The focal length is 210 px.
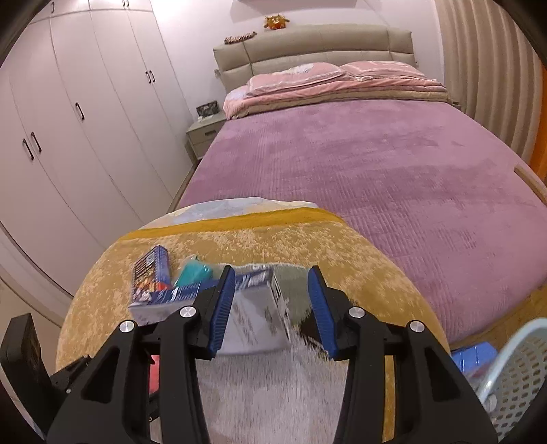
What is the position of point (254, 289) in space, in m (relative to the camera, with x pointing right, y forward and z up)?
(-0.012, 0.130, -0.043)

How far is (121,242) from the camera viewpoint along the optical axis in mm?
306

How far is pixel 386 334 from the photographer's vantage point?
0.213ft

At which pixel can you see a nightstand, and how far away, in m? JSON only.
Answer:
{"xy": [205, 133], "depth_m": 1.811}

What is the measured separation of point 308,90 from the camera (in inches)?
45.31

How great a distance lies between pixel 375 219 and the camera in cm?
46.0

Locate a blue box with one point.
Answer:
(474,355)

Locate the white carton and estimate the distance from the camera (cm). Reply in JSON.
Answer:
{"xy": [260, 311], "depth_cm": 12.9}

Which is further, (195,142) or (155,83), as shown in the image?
(195,142)

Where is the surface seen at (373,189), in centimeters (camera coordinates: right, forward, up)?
(27.4, 53.0, 8.9)

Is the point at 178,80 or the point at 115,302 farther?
the point at 178,80

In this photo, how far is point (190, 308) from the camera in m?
0.08

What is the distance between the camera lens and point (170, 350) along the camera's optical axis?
56 millimetres

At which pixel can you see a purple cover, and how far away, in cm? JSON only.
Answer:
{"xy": [376, 164], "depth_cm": 60.6}

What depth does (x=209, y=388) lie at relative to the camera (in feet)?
0.45

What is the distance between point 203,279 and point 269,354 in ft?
0.30

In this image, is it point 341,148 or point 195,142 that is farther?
point 195,142

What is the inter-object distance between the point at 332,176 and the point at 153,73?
6.078 feet

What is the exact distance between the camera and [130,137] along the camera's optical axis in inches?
45.22

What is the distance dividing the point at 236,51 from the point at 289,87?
30.92 inches

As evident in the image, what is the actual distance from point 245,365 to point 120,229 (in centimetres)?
128.9

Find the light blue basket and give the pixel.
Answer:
(513, 376)
